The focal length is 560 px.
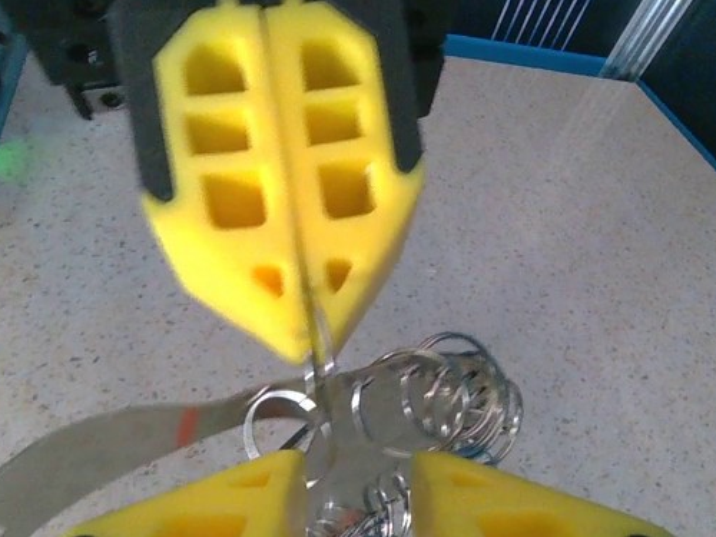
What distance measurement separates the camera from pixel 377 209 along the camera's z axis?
0.100m

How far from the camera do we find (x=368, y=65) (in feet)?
0.333

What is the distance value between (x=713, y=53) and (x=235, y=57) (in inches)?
30.90

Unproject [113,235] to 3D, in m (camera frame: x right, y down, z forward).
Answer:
(-0.157, -0.021, 0.357)

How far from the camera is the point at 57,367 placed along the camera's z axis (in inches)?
11.39

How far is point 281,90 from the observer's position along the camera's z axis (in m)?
0.099

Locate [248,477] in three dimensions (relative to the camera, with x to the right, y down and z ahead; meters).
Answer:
(-0.016, 0.030, 0.080)

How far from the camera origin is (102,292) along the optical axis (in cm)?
32.6

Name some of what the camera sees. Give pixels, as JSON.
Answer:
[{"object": "flat silver metal tag", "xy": [78, 470]}]

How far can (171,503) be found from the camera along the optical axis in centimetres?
7.1

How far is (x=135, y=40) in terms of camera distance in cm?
9.5

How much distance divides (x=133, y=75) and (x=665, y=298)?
466 mm

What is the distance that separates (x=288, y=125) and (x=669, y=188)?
0.591m

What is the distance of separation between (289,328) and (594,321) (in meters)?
0.373

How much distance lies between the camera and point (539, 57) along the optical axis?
0.751 metres

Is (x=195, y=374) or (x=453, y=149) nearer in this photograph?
(x=195, y=374)

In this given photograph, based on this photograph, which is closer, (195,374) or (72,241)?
(195,374)

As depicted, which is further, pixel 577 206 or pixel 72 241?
pixel 577 206
